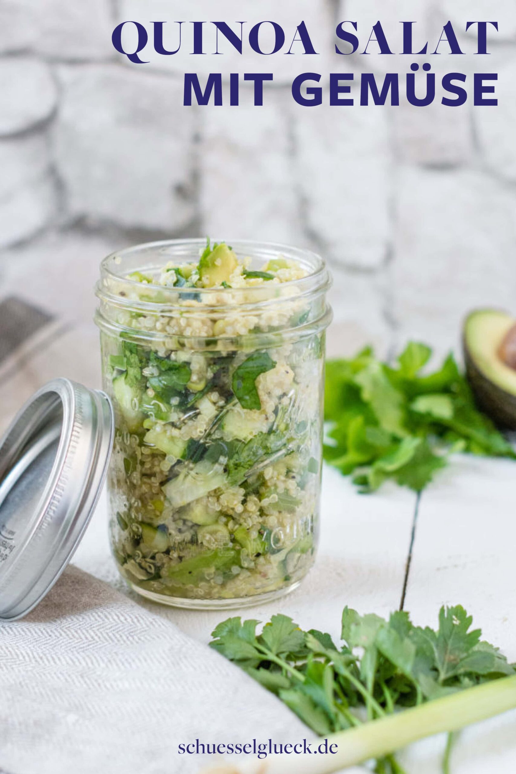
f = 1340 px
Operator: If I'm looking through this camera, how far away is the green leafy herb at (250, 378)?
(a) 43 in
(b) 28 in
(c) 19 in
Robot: (c)
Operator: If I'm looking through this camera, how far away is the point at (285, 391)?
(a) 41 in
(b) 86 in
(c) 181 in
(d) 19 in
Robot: (d)
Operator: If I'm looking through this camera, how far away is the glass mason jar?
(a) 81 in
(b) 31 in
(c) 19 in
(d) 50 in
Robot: (c)
